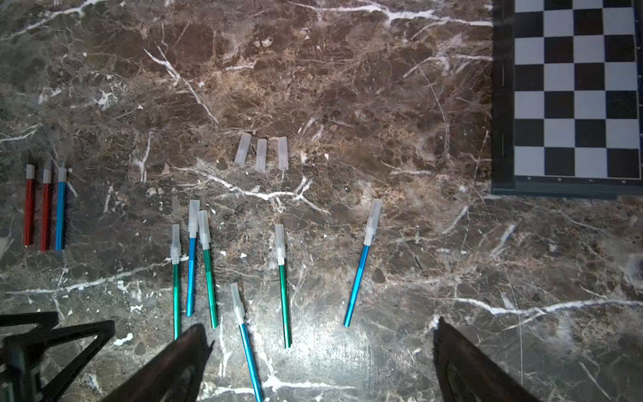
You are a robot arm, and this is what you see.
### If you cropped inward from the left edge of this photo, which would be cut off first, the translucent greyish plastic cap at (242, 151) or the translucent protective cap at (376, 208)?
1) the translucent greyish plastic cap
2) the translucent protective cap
1) the translucent greyish plastic cap

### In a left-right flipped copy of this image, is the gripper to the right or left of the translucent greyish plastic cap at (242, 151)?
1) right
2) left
2) left

